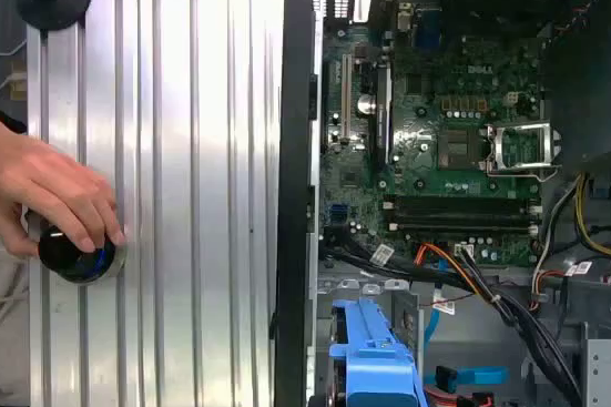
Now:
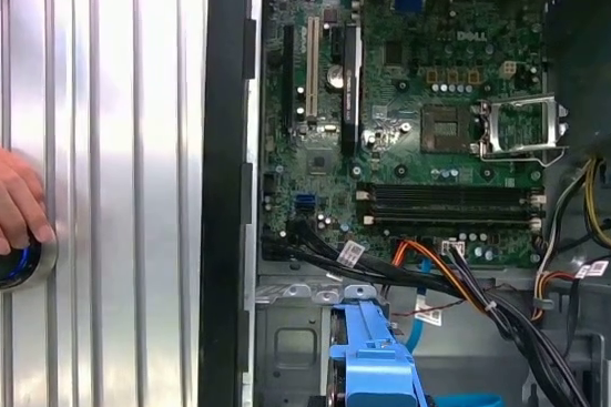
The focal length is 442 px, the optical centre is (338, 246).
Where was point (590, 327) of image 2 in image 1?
[577, 316]
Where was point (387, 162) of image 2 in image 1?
[408, 177]
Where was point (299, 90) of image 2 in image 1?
[335, 116]
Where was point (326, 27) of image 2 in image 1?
[357, 62]
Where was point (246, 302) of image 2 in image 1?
[311, 293]
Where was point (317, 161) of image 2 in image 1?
[349, 176]
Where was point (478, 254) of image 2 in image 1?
[485, 255]
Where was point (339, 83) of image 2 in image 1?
[368, 110]
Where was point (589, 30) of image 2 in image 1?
[578, 70]
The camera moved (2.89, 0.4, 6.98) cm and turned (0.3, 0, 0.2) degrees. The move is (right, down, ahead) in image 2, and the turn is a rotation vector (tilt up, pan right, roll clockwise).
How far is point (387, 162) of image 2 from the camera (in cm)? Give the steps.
In image 1: (408, 177)
Lens distortion: small
Corrected for the turn = (408, 177) rotated by (-0.3, 0, -0.2) degrees = (408, 179)
Shift in x = 408 − 387 = 21 px
Pixels from centre = 408 − 338 = 70 px
Depth = (focal length × move right − pixels from centre × move ahead) / shift = (442 × 2.89 − 70 × 6.98) / 21 = (1277.38 − 488.6) / 21 = 788.78 / 21 = 37.6 cm
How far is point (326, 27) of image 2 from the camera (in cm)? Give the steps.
In image 1: (357, 62)
Lens distortion: small
Corrected for the turn = (357, 62) rotated by (-0.3, 0, -0.2) degrees = (356, 65)
Shift in y = 65 − 27 = 38 px
Pixels from centre = 65 − 246 = -181 px
Depth = (focal length × move down − pixels from centre × move ahead) / shift = (442 × 0.4 − (-181) × 6.98) / 38 = (176.8 − (-1263.38)) / 38 = 1440.18 / 38 = 37.9 cm
